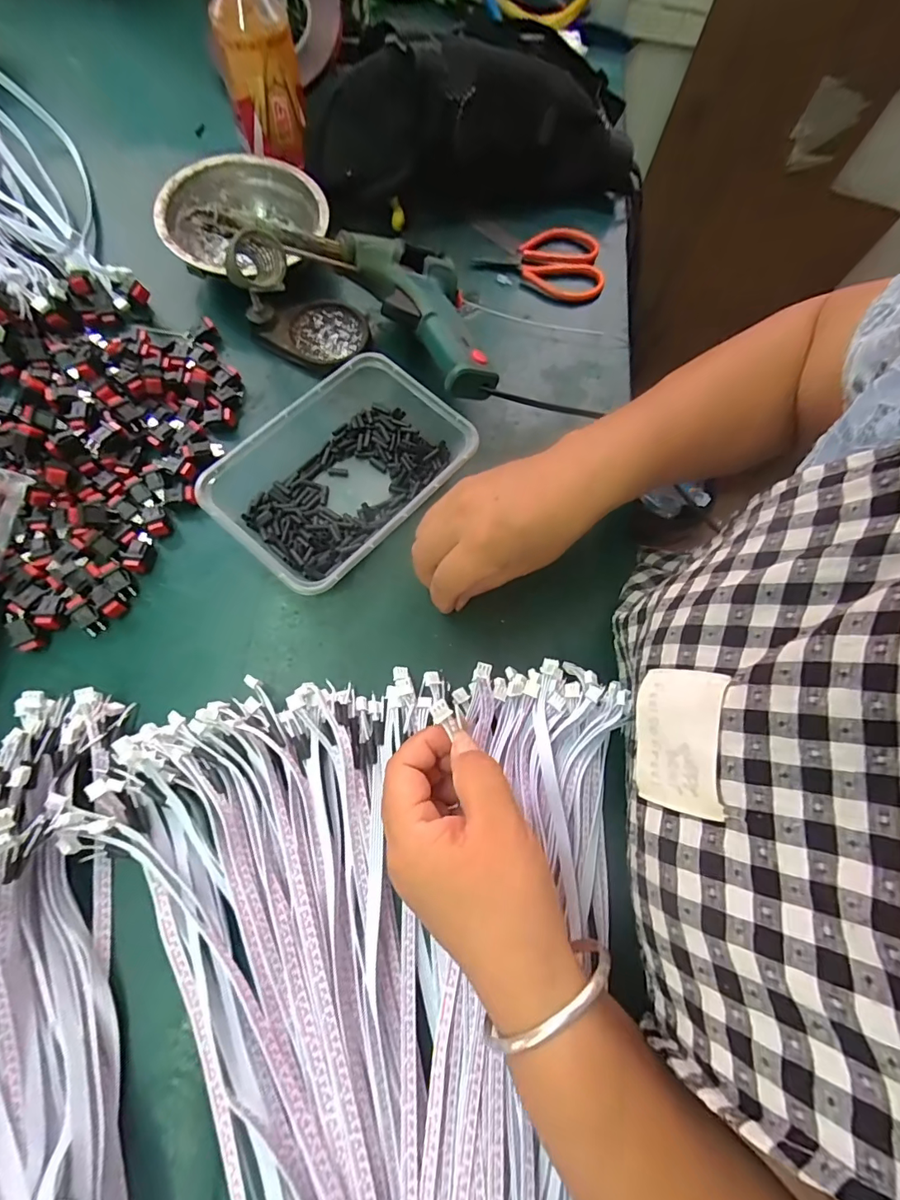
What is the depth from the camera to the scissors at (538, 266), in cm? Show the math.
Opposite edges: (478, 259), (586, 305)
Physical span across the line of sight ≈ 10.7 cm
Apparent span = √((586 − 478)² + (305 − 259)²) = 117 px
Focal length ≈ 480 px
Depth = focal length × physical span / apparent span = 480 × 10.7 / 117 = 43.9 cm
